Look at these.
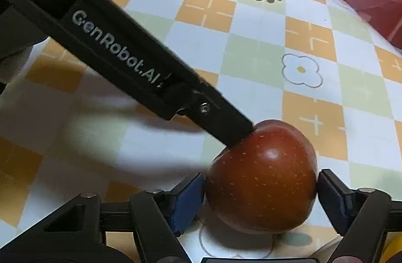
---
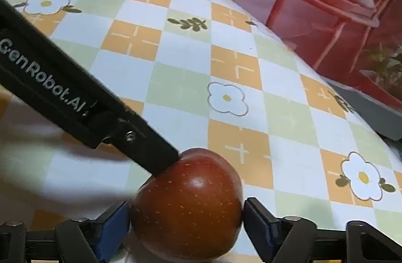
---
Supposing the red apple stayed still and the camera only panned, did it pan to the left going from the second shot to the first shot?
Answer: yes
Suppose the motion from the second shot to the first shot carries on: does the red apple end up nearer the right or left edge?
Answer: right
